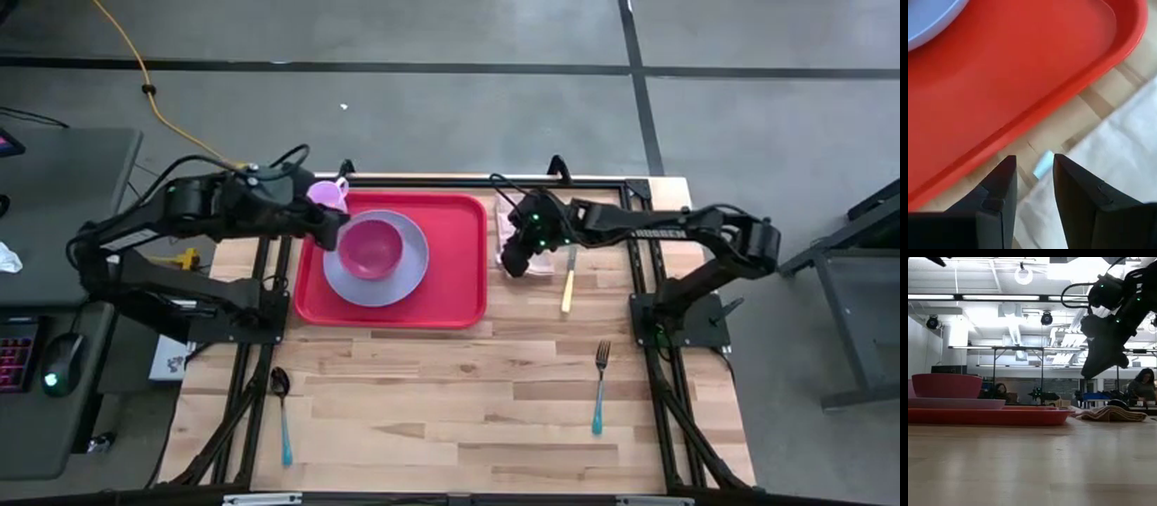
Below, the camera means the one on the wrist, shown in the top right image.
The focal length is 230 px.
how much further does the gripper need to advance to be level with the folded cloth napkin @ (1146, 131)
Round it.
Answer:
0.08 meters
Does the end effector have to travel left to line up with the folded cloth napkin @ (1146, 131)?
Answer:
No
